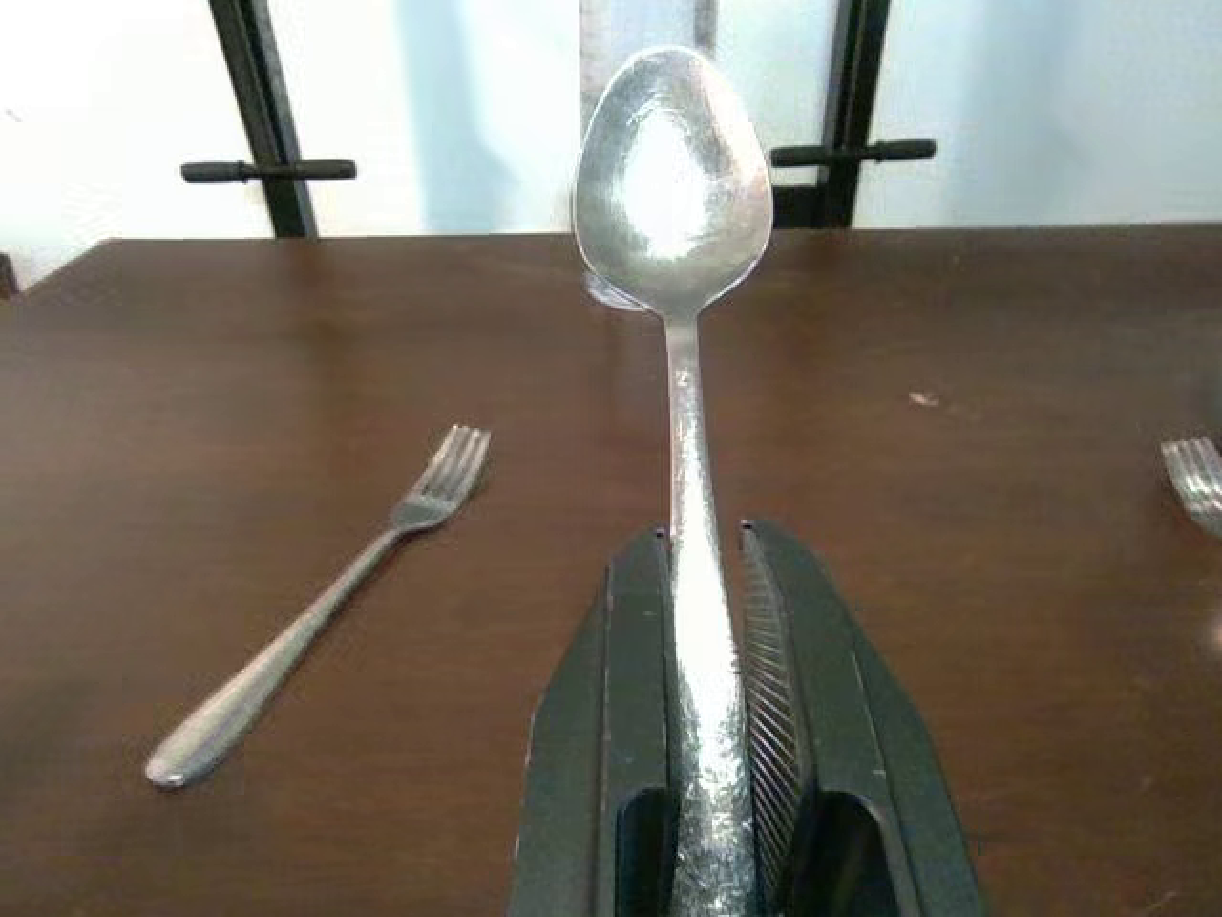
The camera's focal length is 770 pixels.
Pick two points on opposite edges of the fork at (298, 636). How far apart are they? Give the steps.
Actual size ≈ 17.7 cm
Edge pixels: (161, 786), (488, 432)
Apparent size = √((488 − 161)² + (786 − 432)²) = 482 px
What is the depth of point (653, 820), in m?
0.064
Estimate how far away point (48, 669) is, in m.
0.236
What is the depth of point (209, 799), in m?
0.199
